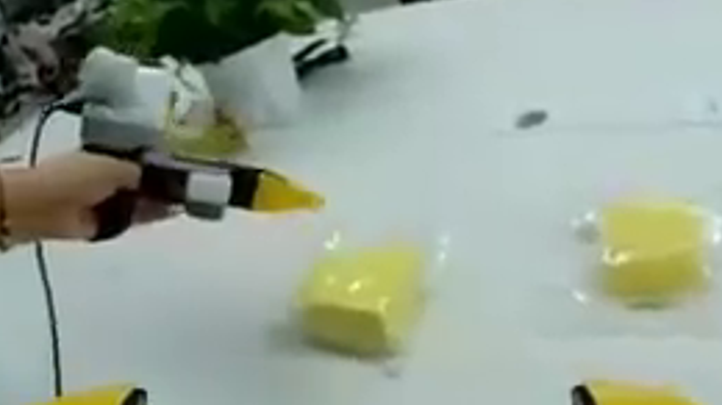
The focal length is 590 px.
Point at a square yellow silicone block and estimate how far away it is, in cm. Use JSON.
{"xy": [362, 298], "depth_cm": 41.3}
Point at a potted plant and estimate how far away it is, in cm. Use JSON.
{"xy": [226, 6], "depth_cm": 79.1}
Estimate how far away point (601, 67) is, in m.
0.711
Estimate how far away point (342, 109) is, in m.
0.875
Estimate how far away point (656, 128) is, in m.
0.542
